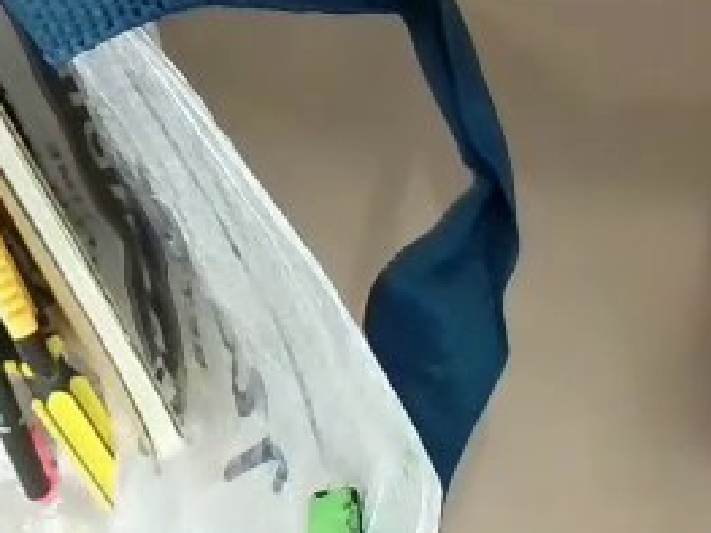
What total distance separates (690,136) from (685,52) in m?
0.024

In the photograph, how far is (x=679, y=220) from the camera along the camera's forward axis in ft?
0.933

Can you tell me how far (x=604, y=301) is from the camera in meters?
0.297

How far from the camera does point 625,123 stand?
0.281 m

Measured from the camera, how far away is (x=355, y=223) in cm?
31.0

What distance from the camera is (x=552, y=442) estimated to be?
0.314 m

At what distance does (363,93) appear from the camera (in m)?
0.297

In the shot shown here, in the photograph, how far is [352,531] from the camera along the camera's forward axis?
126 mm

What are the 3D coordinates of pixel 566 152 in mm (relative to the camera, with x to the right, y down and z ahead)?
(63, -34, 287)

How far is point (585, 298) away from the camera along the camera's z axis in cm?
29.8

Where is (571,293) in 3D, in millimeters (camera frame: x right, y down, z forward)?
(67, 8, 299)

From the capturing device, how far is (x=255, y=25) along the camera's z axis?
11.79 inches

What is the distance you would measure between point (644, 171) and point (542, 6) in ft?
0.183

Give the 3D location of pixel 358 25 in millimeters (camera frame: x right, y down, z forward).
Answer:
(2, -72, 292)
